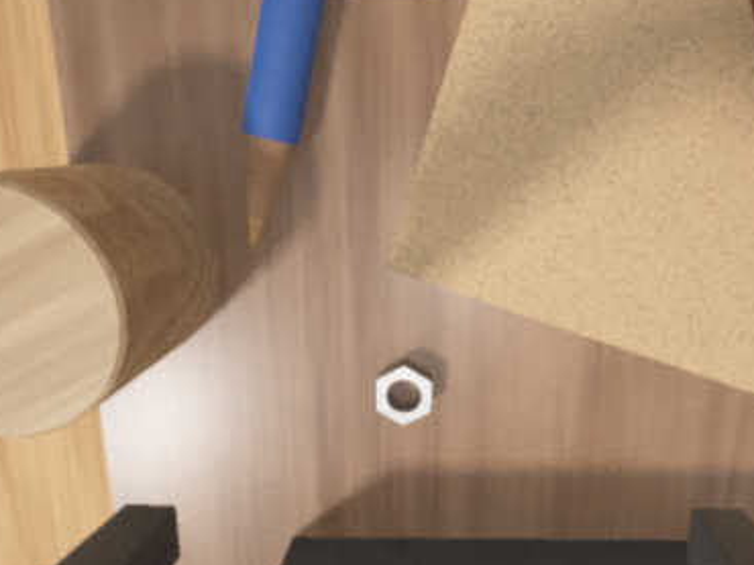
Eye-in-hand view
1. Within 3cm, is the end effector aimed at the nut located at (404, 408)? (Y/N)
Y.
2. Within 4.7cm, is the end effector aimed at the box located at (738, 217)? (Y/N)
N.
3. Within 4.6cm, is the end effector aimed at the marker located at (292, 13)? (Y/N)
N.
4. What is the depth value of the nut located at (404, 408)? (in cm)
20cm.
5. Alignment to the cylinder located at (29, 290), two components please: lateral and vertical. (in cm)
Left: 8cm, then up: 4cm.
